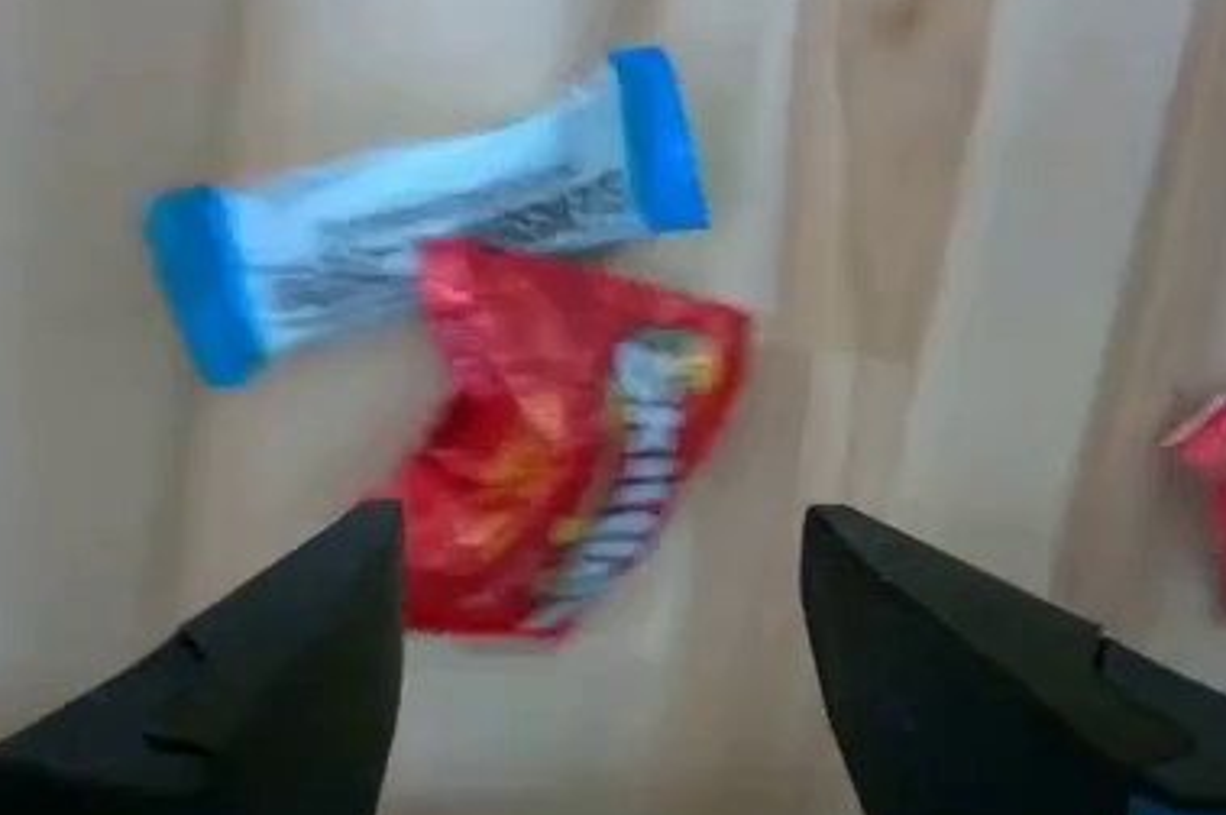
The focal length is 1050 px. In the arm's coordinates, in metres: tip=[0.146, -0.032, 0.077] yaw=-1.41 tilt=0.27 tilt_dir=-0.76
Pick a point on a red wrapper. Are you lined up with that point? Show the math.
Red wrapper: at (593, 357)
Going straight down, the gripper lands at: (486, 403)
Gap right in the picture ≈ 0.018 m
Gap up in the picture ≈ 0.007 m
Picture right, in the arm's axes = (cos(yaw), sin(yaw)) = (cos(-1.41), sin(-1.41)) = (0.160, -0.987)
Picture up, in the arm's axes = (-sin(yaw), cos(yaw)) = (0.987, 0.160)
Move = gap right × picture right + gap up × picture up = 0.018 × (0.160, -0.987) + 0.007 × (0.987, 0.160) = (0.010, -0.017) m
Goal = tip + move = (0.146, -0.032) + (0.010, -0.017) = (0.156, -0.049) m
Distance to move = √(0.010² + (-0.017)²) = 0.01972 m
Lined up (within 0.02 m)? 0.01972 < 0.02, so yes
